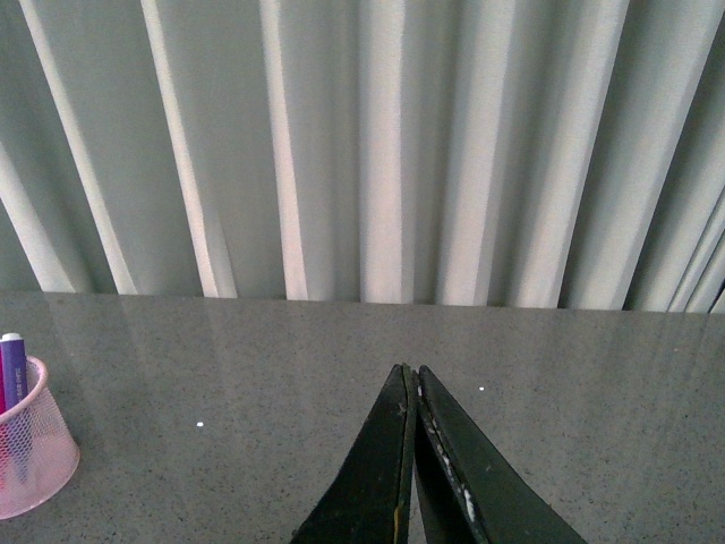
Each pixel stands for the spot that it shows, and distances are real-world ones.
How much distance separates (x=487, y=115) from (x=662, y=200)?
26.7cm

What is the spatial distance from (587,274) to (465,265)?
0.173 metres

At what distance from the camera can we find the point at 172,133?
1.736 ft

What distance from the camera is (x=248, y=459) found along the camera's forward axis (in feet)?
1.348

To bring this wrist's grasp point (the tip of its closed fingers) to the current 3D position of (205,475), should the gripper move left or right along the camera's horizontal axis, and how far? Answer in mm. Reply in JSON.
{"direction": "left", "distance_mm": 147}

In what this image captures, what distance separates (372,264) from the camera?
634 millimetres

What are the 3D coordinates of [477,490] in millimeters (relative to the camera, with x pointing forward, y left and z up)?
(63, -16, -30)

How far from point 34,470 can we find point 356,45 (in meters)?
0.519

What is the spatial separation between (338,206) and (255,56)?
211mm

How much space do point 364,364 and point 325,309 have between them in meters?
0.135

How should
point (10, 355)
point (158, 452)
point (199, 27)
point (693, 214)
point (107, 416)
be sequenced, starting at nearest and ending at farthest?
point (10, 355) < point (158, 452) < point (107, 416) < point (199, 27) < point (693, 214)

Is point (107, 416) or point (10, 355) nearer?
point (10, 355)

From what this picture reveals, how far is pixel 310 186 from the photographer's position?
58.2cm

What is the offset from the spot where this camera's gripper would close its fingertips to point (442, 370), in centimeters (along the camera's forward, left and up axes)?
(42.1, -8.4, -8.4)

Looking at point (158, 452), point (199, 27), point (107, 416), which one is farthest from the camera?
point (199, 27)

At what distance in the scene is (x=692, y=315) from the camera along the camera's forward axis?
2.023ft

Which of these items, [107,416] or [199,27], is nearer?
[107,416]

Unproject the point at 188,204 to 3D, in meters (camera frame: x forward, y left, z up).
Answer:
(0.586, 0.227, 0.095)

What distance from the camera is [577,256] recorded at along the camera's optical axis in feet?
2.048

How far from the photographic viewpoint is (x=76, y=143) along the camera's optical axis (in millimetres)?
536

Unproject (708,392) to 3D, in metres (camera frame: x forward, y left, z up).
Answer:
(0.485, -0.375, -0.125)

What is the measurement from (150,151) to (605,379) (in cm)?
62.3

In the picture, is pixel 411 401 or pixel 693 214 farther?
pixel 693 214

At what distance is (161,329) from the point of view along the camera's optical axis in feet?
1.957

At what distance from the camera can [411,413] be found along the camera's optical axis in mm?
81

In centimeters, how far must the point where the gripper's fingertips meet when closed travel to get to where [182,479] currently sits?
36.8

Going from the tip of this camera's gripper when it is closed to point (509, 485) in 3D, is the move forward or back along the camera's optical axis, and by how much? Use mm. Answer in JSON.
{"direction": "back", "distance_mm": 36}
